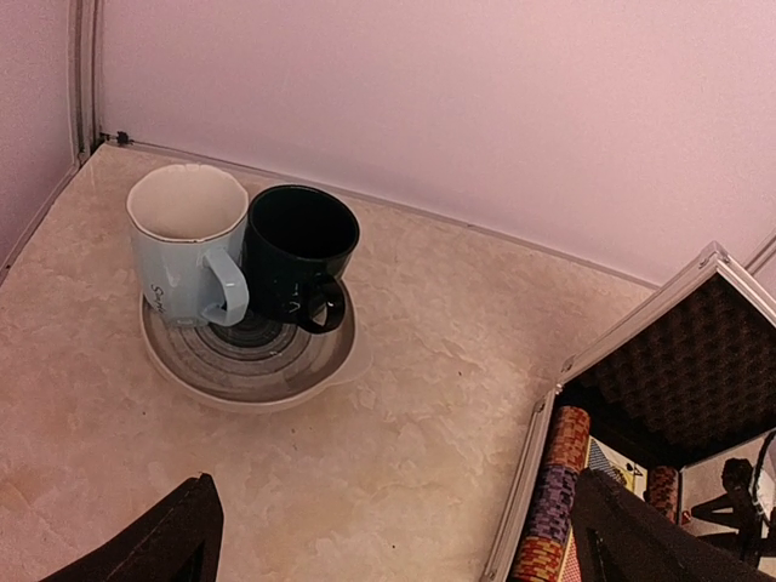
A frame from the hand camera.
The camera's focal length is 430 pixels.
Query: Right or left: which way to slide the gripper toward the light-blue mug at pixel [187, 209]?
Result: left
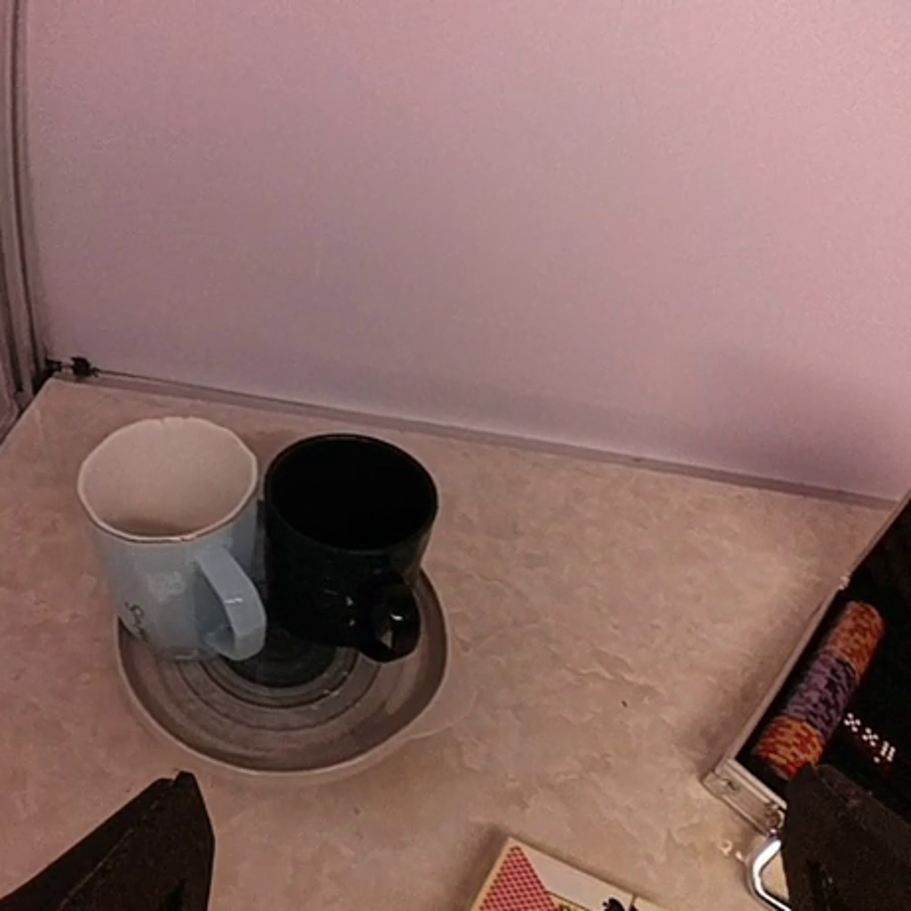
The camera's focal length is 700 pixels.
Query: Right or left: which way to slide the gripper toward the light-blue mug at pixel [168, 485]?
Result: left
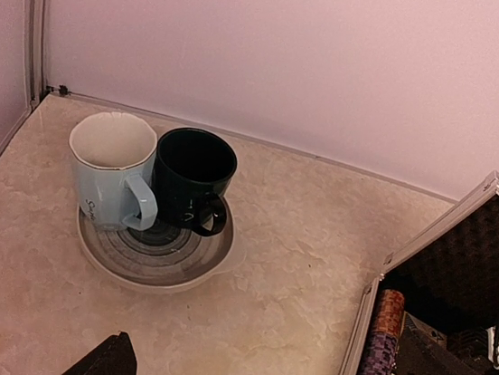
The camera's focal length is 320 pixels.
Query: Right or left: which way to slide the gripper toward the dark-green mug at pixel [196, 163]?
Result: left
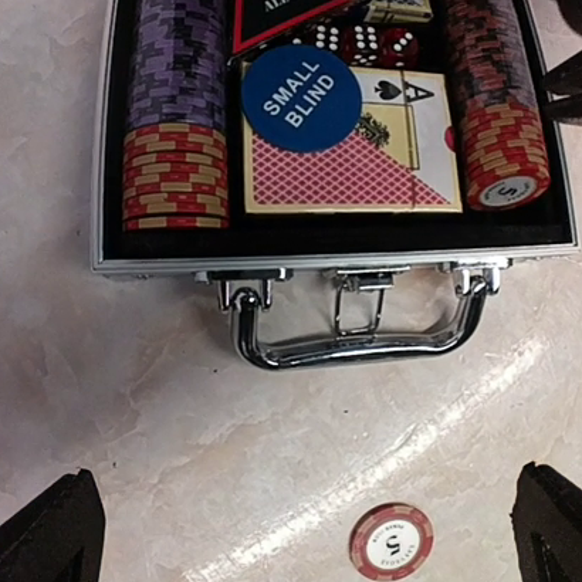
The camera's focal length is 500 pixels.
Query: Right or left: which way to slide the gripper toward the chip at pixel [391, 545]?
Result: right
